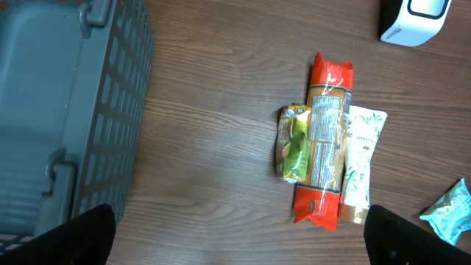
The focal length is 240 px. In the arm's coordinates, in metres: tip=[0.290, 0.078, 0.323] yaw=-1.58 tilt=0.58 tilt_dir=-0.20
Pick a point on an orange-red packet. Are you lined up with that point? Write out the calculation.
Orange-red packet: at (329, 96)
Where the gripper would land: (212, 172)
Error right in the image ≈ 0.201 m
Error up in the image ≈ 0.135 m
Image right, in the arm's axes = (cos(yaw), sin(yaw)) = (cos(-1.58), sin(-1.58)) = (-0.009, -1.000)
Image up, in the arm's axes = (-sin(yaw), cos(yaw)) = (1.000, -0.009)
Move = error right · image right + error up · image up = 0.201 · (-0.009, -1.000) + 0.135 · (1.000, -0.009) = (0.133, -0.202) m
Goal = tip + move = (0.290, 0.078) + (0.133, -0.202) = (0.423, -0.124) m
Length of the move = √(0.133² + (-0.202)²) = 0.242 m
Lined up (within 0.02 m)? 0.242 ≥ 0.02, so no
